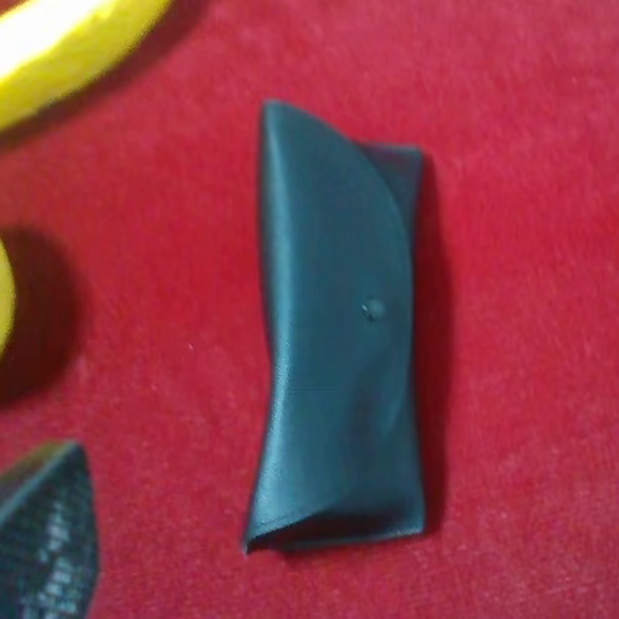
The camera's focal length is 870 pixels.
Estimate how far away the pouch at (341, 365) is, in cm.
34.6
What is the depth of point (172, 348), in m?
0.372
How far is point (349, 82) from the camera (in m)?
0.403
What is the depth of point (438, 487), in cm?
34.7
